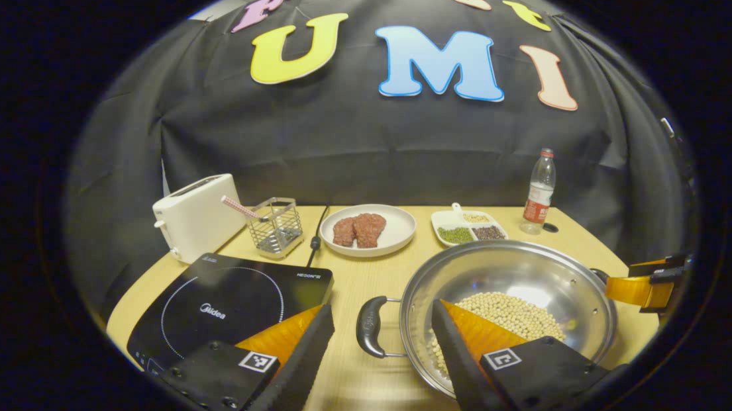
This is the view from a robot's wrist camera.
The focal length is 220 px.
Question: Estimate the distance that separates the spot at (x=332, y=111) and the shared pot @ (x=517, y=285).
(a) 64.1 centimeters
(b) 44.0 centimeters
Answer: a

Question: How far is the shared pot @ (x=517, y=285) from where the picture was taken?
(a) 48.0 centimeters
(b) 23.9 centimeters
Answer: b

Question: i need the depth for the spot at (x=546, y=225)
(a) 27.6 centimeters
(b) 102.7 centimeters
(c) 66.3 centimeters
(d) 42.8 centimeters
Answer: d

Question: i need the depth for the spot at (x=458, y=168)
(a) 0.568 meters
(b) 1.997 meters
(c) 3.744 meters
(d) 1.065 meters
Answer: a

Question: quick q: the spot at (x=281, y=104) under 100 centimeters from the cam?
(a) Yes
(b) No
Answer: a

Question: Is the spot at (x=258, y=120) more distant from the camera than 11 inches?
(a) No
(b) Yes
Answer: b

